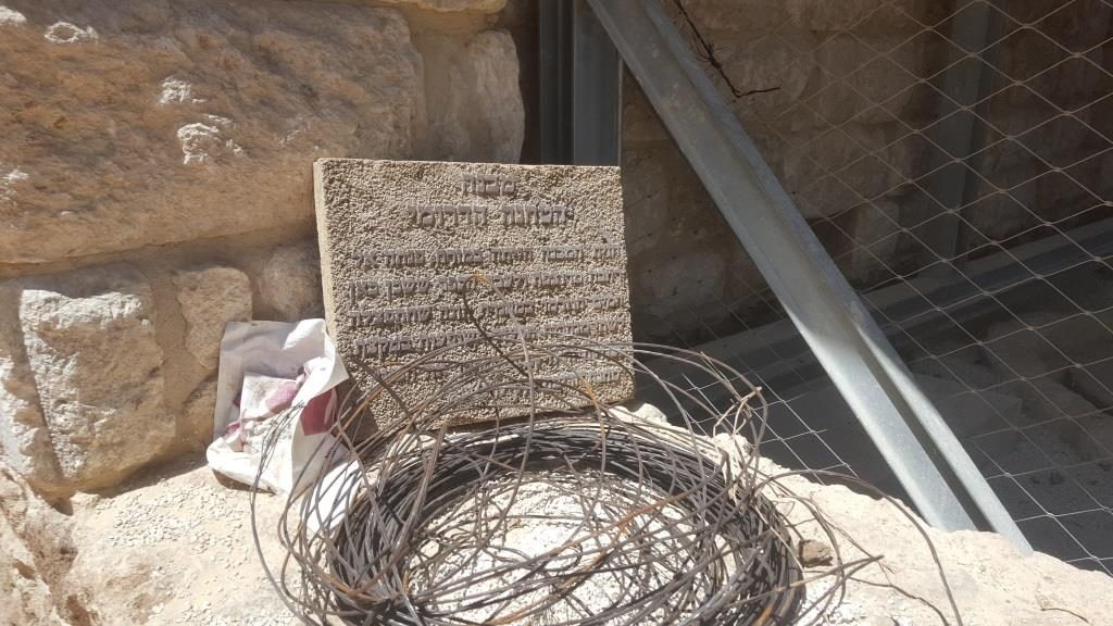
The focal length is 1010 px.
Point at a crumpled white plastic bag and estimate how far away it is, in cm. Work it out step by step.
Location: (269, 393)
Opposite edges: (262, 487), (286, 324)
Size in pixels = sqrt((286 - 262)**2 + (487 - 324)**2) = 165 px
Actual size ~ 22.5 cm
Distance = focal length * actual size / size in pixels = 1010 * 22.5 / 165 = 137.7 cm
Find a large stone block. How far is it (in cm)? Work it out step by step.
Location: (97, 372)
Opposite edges: (79, 272), (114, 481)
Size in pixels = sqrt((114 - 79)**2 + (481 - 272)**2) = 212 px
Actual size ~ 26.8 cm
Distance = focal length * actual size / size in pixels = 1010 * 26.8 / 212 = 127.7 cm
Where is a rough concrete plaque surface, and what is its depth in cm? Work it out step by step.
Location: (472, 267)
Opposite edges: (321, 252), (628, 287)
Size in pixels = sqrt((628 - 321)**2 + (287 - 252)**2) = 309 px
Actual size ~ 44.7 cm
Distance = focal length * actual size / size in pixels = 1010 * 44.7 / 309 = 146.1 cm
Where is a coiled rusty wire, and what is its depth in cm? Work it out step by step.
Location: (542, 497)
Opposite edges: (291, 497), (948, 591)
Size in pixels = sqrt((948 - 291)**2 + (591 - 497)**2) = 664 px
Actual size ~ 82.3 cm
Distance = focal length * actual size / size in pixels = 1010 * 82.3 / 664 = 125.2 cm
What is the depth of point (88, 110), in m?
1.246
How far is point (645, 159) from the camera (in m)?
1.974
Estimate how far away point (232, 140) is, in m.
1.338
